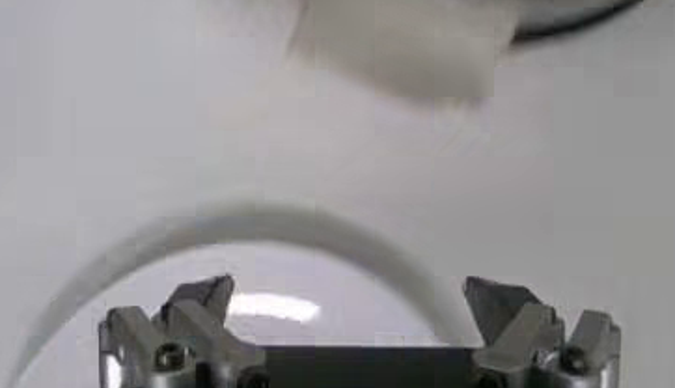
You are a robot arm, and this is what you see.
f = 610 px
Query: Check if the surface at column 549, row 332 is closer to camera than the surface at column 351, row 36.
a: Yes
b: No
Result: a
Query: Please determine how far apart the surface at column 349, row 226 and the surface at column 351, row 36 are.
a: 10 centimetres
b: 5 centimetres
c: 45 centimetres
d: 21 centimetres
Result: d
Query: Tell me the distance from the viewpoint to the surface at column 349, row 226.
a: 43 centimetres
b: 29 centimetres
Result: a
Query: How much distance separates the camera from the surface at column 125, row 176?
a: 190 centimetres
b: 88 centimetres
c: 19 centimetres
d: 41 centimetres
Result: d
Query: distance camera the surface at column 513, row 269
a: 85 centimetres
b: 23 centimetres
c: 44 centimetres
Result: c
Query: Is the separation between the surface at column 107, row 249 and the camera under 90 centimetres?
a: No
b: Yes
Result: b
